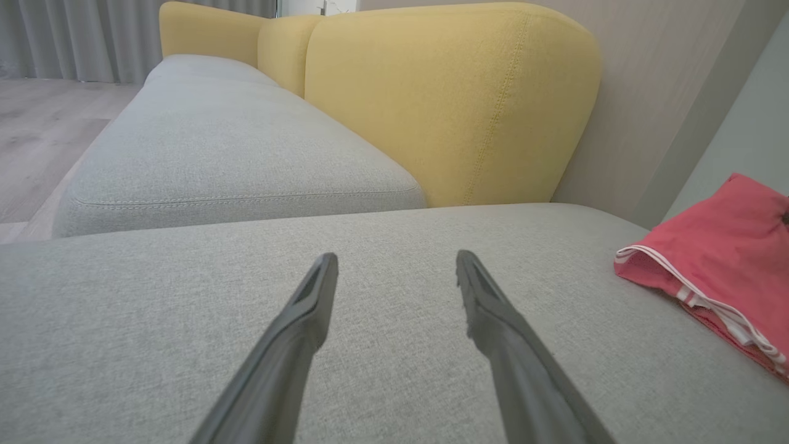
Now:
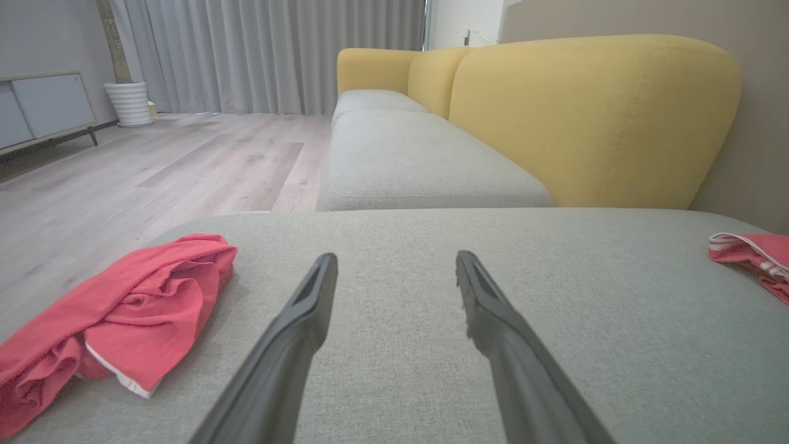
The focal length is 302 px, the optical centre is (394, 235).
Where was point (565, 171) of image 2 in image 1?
[436, 160]
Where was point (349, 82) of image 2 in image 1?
[174, 45]
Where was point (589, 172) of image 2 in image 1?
[463, 162]
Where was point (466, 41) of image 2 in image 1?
[322, 11]
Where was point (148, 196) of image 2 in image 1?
out of view
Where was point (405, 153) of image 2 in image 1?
[224, 132]
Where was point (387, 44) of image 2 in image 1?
[231, 6]
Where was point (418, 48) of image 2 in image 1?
[270, 15]
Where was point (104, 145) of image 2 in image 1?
out of view
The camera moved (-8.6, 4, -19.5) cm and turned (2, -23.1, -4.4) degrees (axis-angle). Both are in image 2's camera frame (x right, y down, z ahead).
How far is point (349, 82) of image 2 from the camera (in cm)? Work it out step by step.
Match in image 1: (174, 45)
Lens distortion: too large to triangulate
Depth ≈ 271.2 cm
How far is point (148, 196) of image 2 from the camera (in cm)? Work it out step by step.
Match in image 1: out of view, so can't triangulate
Depth ≈ 139.6 cm
